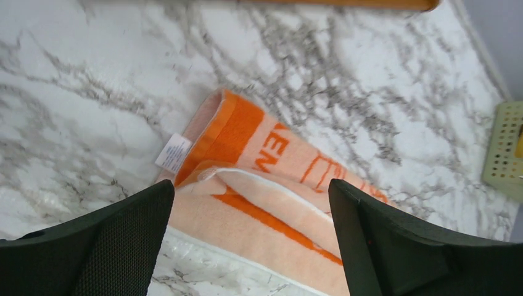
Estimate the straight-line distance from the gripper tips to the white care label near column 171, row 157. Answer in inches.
approx. 5.7 inches

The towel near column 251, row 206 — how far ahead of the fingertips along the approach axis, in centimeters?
approx. 6.7 centimeters

